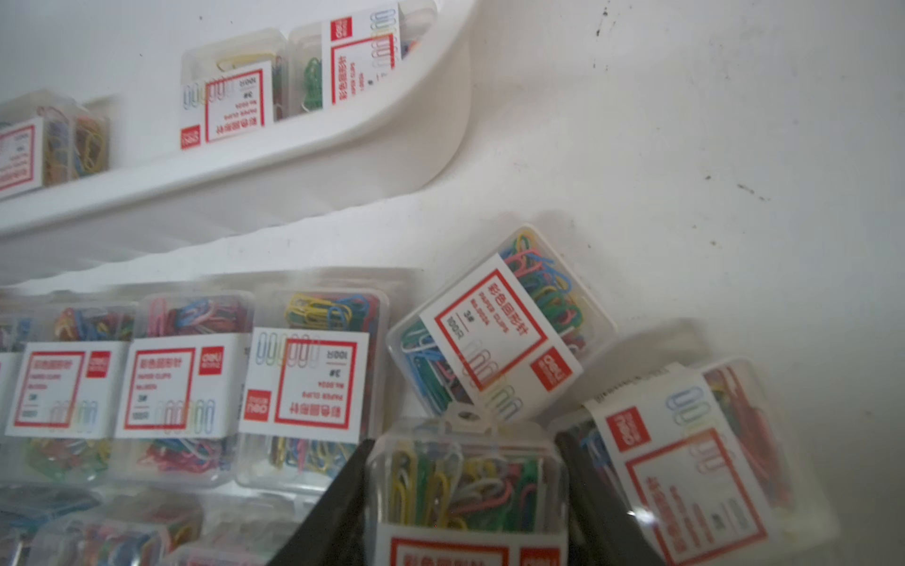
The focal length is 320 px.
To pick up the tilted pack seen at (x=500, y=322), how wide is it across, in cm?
about 6.9 cm
